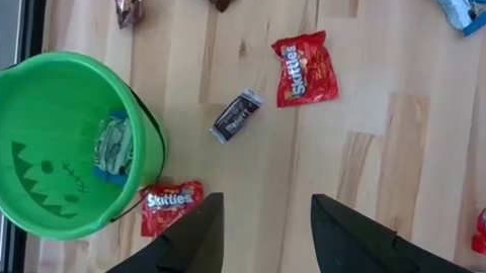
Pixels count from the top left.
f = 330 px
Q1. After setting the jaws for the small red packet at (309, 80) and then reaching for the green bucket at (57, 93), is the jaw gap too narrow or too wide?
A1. too narrow

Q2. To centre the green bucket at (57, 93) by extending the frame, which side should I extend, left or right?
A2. left

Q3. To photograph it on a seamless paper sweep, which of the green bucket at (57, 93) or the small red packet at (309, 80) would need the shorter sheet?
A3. the small red packet

